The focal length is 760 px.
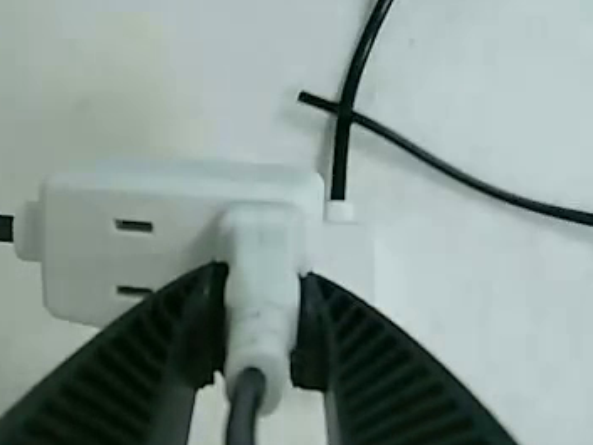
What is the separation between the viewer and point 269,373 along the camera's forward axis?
118mm

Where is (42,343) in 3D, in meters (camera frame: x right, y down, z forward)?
(-0.085, 0.041, 0.256)

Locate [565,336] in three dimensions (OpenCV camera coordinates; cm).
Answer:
(8.7, 3.7, 25.3)

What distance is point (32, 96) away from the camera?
0.28 m

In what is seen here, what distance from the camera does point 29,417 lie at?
9.5 cm

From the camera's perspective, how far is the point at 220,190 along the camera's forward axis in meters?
0.15

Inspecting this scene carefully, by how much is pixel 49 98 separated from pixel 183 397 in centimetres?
19.8

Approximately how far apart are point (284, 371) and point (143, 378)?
0.02 m

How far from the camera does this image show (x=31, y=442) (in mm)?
91

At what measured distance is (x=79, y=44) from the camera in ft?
0.94

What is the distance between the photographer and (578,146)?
10.63 inches

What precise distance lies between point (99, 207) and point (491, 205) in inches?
6.01

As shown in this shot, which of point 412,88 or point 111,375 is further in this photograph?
point 412,88

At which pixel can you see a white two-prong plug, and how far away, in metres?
(259, 303), 0.126 metres

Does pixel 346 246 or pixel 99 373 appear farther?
pixel 346 246

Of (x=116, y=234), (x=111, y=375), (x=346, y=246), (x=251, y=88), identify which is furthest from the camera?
(x=251, y=88)

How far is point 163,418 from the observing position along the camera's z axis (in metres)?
0.10

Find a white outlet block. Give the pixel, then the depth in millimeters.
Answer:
[135,237], 158 millimeters

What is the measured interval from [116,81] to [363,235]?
111mm
